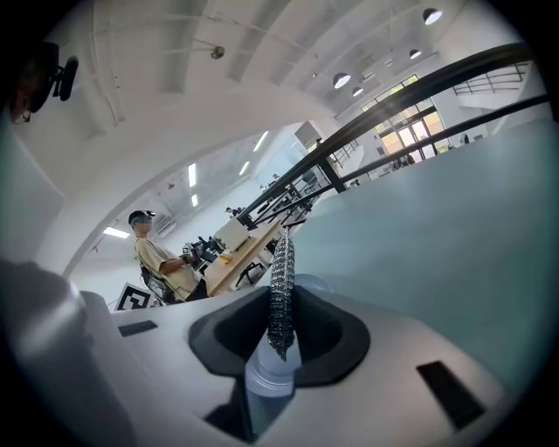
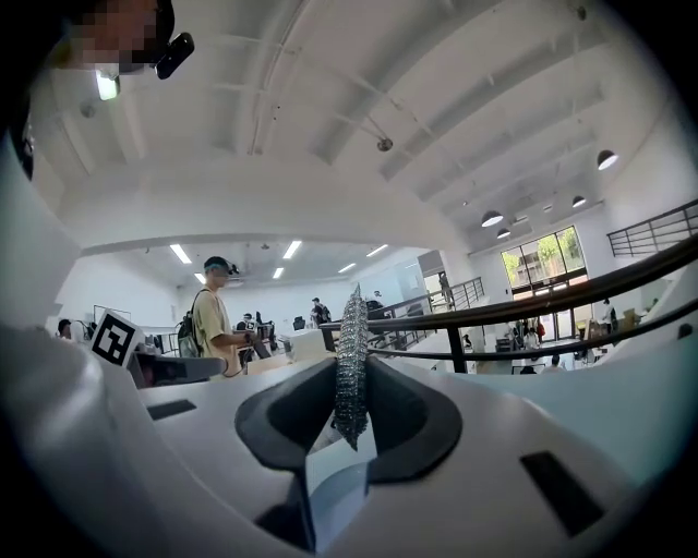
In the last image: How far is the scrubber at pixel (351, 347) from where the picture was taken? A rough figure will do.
approx. 101 mm

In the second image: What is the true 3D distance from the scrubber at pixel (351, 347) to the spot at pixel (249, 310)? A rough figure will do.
approx. 6330 mm

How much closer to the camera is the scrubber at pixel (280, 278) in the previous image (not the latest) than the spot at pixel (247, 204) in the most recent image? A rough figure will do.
1565 mm

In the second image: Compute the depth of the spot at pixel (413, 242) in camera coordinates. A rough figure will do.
approx. 3516 mm

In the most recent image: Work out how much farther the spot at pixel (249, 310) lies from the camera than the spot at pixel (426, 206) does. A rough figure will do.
approx. 842 mm

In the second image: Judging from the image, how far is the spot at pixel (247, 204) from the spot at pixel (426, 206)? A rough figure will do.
approx. 4523 mm

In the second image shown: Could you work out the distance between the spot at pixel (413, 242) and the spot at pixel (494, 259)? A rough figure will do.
approx. 4500 mm

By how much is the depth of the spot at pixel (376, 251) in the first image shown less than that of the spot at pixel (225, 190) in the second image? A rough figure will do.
1301 mm

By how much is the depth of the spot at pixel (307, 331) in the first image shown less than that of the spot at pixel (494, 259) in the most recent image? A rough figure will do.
5146 mm

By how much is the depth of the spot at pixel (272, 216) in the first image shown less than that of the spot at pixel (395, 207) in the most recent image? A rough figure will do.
1939 mm

